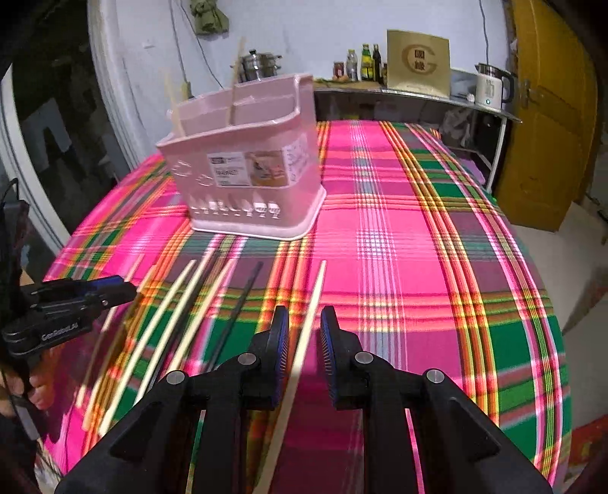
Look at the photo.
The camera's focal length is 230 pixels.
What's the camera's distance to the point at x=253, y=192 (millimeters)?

190 millimeters.

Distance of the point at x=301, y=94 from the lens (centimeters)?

15.2 centimeters.

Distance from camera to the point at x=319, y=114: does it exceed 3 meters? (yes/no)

No.

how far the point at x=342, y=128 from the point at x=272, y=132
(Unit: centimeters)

36.2 centimeters.

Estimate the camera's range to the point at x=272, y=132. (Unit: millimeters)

144 millimeters.

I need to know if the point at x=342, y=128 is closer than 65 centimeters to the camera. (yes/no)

Yes.

